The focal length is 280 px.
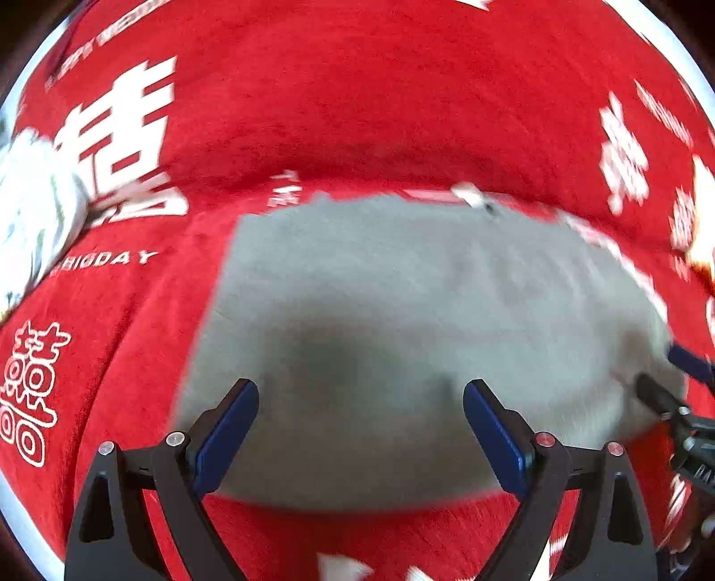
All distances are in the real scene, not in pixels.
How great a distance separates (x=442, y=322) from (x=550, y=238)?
0.216 meters

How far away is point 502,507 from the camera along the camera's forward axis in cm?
10.4

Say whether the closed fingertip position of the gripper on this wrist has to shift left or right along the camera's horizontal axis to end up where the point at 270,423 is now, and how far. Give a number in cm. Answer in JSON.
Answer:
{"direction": "left", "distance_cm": 4.7}

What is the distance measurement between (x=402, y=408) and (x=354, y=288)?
3.68 inches

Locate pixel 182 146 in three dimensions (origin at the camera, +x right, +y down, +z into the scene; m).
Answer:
(-0.238, -0.213, 0.270)

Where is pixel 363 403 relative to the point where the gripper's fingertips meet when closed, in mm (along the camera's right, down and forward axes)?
(2, 18, 12)

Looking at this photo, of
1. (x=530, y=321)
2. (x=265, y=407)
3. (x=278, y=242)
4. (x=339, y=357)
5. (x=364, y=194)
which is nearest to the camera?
(x=265, y=407)

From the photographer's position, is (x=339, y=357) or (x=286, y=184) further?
(x=286, y=184)

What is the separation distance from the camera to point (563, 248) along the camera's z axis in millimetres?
258

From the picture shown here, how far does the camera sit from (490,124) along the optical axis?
0.844 ft

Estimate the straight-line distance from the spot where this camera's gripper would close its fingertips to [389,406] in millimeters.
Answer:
28

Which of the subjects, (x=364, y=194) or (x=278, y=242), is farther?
(x=364, y=194)

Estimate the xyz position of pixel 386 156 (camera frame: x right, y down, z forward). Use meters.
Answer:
(0.032, -0.182, 0.302)

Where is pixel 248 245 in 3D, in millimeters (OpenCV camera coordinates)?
(-97, -52, 223)

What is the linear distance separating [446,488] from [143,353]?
23.1 centimetres

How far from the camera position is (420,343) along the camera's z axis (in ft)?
0.558

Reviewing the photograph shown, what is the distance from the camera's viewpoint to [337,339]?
0.170 metres

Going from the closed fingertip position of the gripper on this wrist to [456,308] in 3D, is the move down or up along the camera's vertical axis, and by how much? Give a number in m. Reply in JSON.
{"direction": "up", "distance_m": 0.033}

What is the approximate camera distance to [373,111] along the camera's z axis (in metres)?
0.257

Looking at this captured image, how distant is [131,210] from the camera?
1.135 feet

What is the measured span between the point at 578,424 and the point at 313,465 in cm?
16.5

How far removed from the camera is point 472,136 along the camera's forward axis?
0.270m

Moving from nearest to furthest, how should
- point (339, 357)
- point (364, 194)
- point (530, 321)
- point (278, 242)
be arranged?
point (339, 357)
point (530, 321)
point (278, 242)
point (364, 194)

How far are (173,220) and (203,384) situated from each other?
33.5 cm

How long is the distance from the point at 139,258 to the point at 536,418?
43.6 cm

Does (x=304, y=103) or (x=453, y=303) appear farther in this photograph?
(x=304, y=103)

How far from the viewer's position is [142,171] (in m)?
0.281
